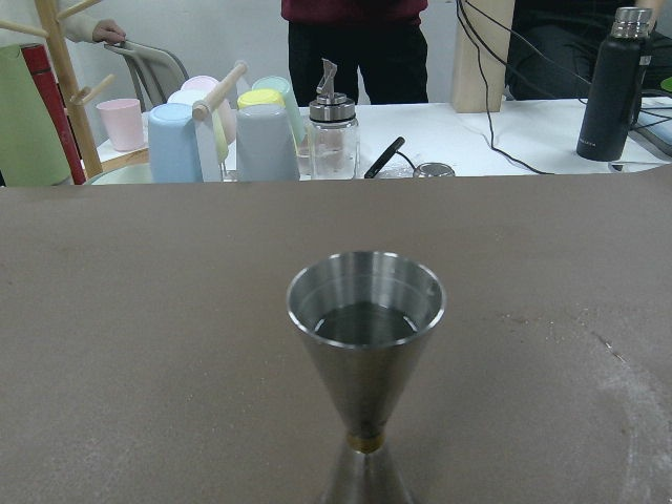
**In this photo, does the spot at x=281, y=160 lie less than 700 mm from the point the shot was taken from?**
yes

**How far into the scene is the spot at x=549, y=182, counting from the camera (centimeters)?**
approx. 48.7 cm

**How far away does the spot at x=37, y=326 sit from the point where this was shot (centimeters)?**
approx. 32.2 cm

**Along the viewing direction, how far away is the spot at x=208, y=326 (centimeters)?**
approx. 31.6 cm

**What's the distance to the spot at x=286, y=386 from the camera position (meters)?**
approx. 0.269 m

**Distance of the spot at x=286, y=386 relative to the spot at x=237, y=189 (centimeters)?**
approx. 27.7 cm

